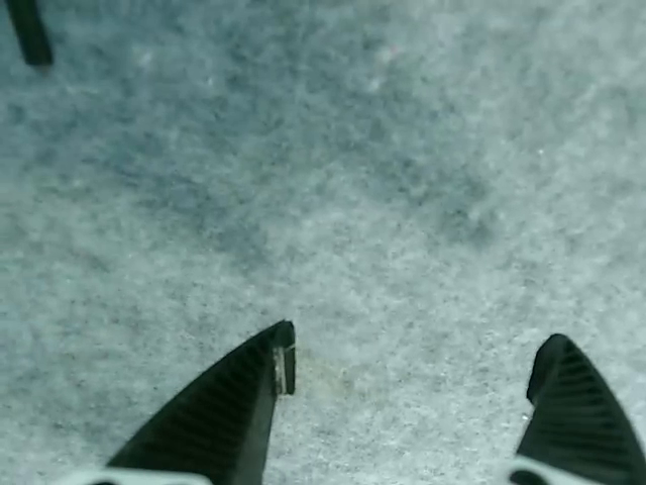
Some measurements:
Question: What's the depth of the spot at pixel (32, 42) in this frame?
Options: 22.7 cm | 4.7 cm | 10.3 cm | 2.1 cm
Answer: 10.3 cm

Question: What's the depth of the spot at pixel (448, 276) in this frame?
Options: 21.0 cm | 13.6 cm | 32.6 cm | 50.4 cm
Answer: 13.6 cm

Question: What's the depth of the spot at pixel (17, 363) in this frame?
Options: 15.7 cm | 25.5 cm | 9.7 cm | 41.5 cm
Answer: 15.7 cm

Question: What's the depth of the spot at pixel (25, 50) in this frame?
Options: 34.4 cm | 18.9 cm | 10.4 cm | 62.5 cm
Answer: 10.4 cm

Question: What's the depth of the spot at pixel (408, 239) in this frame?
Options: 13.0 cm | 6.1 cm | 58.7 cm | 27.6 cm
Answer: 13.0 cm

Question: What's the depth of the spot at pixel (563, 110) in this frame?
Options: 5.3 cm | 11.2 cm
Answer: 11.2 cm

